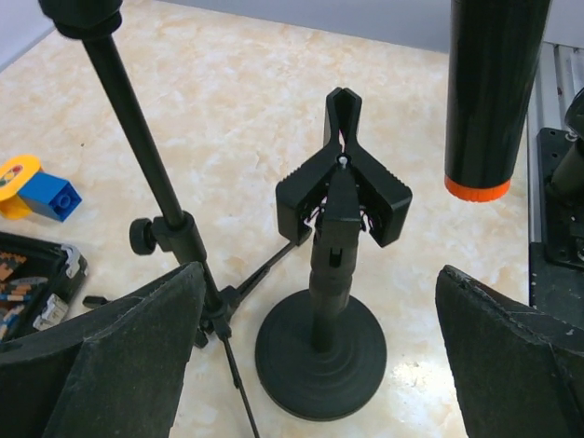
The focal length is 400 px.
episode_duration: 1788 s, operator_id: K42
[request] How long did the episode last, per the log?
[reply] The episode lasted 1788 s.
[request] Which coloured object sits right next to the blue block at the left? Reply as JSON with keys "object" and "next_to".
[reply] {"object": "yellow object", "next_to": "blue block"}
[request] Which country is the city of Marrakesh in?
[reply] Marrakesh is in Morocco.
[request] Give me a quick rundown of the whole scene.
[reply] A black stand with a pronged top stands on a pale, mottled tabletop, with a black pole and thin legs to its left. Dark gripper fingers come in from the lower left and right, and a black cylinder with an orange end hangs into view at the upper right. There's also a blue block, a yellow object and a dark open container over on the left.
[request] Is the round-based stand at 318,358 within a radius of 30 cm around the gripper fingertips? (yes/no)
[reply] Yes.
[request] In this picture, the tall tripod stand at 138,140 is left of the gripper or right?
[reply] Left, no doubt.
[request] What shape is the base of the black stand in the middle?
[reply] Round, like a flat disc
